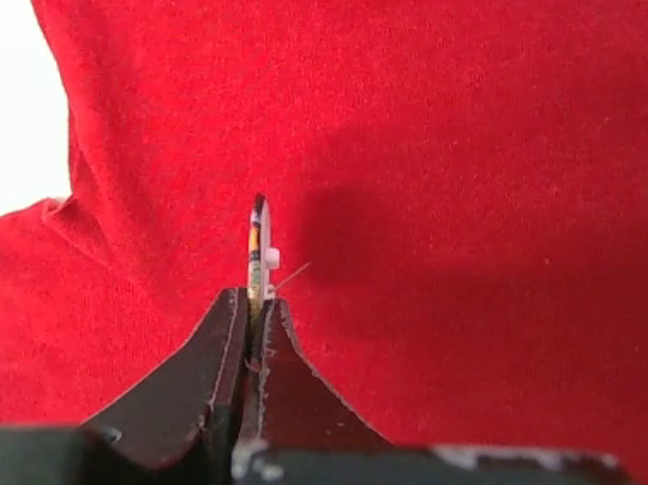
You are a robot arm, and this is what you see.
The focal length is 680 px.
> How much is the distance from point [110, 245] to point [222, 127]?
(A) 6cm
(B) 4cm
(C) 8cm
(A)
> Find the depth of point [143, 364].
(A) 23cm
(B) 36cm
(A)
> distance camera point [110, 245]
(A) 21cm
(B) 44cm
(A)
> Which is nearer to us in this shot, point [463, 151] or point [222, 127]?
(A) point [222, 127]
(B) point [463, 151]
(B)
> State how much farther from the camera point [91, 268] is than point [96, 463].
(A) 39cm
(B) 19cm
(B)
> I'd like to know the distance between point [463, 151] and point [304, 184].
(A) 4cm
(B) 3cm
(A)
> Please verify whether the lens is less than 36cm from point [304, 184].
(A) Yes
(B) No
(A)
